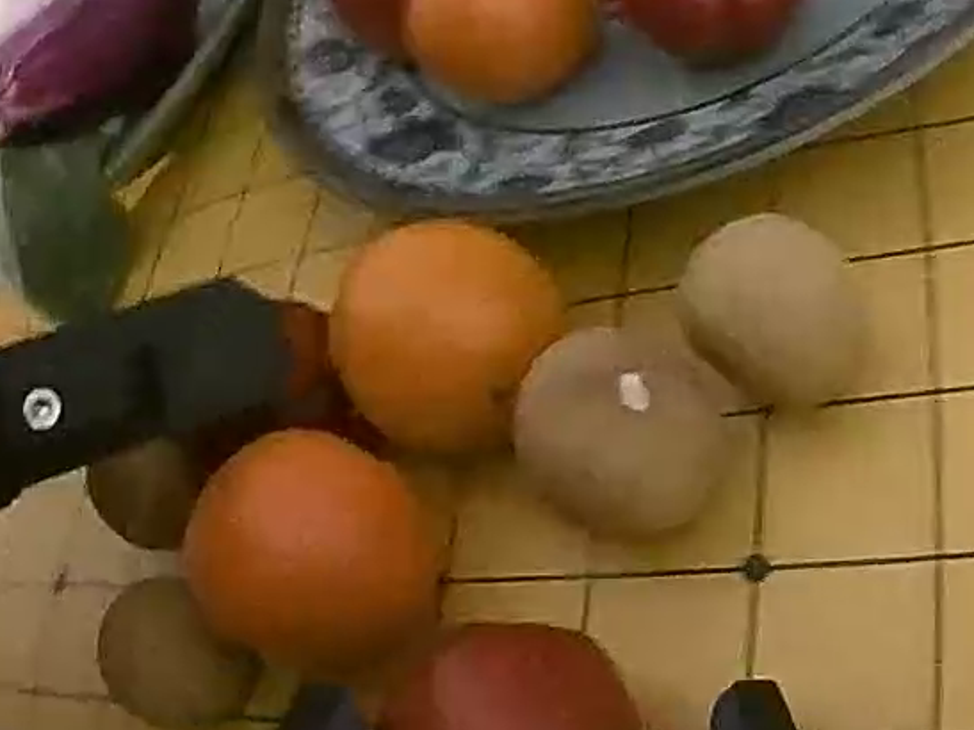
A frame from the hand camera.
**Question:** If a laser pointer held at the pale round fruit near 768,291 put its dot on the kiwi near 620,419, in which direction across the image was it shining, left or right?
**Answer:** left

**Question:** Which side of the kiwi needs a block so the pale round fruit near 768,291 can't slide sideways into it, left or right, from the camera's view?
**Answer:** right

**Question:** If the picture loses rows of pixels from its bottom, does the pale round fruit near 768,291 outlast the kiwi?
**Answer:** yes

